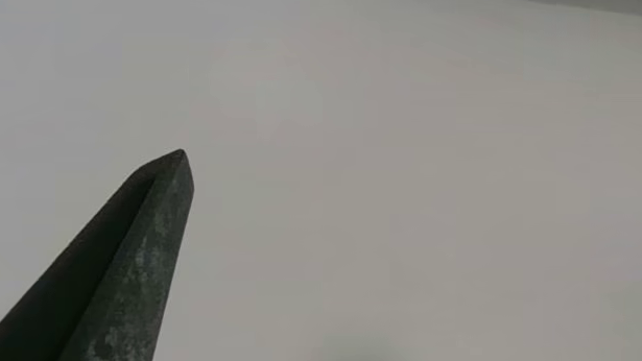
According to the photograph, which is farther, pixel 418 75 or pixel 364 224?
pixel 418 75

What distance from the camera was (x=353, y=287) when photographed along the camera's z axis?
9.16 inches

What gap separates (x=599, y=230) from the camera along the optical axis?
260 millimetres

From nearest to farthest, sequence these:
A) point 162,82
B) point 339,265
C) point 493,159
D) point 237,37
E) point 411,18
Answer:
point 339,265, point 493,159, point 162,82, point 237,37, point 411,18

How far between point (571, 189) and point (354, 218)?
97 mm

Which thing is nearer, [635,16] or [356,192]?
[356,192]

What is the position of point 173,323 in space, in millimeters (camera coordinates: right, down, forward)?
(-46, 45, 217)

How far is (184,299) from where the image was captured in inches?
8.85

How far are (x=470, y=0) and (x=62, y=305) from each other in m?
0.37

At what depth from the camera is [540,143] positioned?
30.2 cm

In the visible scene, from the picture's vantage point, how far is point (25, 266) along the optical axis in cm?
23.2

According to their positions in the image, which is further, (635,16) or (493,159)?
(635,16)

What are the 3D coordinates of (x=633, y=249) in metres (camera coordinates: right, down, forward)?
(0.123, 0.027, 0.253)

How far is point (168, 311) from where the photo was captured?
8.69 inches

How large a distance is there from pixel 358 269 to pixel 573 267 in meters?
0.08

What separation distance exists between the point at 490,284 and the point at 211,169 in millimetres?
118

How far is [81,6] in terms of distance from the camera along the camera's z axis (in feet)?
1.20

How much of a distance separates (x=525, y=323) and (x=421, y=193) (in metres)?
0.07

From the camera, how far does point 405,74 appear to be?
1.113ft

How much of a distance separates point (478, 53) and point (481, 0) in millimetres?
68

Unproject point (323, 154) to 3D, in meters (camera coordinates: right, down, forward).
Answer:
(0.002, -0.011, 0.286)

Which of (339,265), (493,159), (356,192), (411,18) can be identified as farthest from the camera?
(411,18)

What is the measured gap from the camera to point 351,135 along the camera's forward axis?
298 mm
